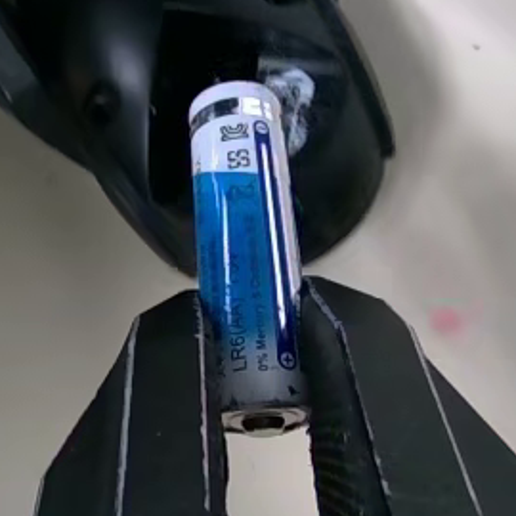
Along the viewing direction, how far away is the battery at [247, 249]?
A) 57 cm B) 18 cm C) 32 cm D) 10 cm
Answer: D
In this image, is the battery at [247, 249] narrower than 3 cm?
A) No B) Yes
Answer: B
